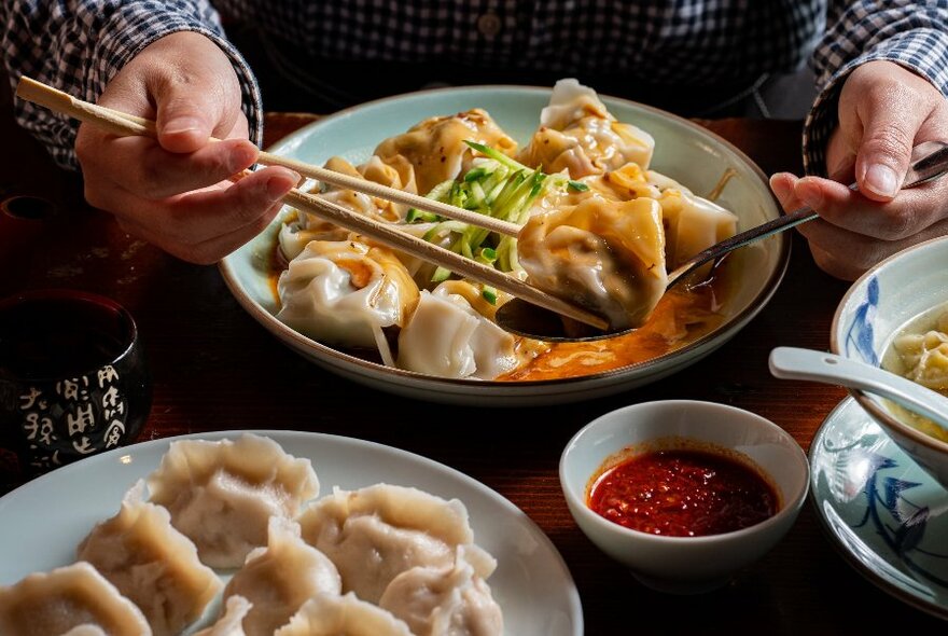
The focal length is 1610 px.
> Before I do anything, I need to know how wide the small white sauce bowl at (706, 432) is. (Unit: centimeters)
8.1 cm
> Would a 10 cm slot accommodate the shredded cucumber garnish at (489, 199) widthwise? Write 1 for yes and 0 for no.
1
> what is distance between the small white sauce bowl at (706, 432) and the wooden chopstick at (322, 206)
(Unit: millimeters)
169 mm
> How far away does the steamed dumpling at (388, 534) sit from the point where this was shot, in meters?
0.522 m
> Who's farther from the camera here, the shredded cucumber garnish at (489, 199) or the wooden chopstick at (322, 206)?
the shredded cucumber garnish
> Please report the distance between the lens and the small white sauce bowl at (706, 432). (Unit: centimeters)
55.2 cm
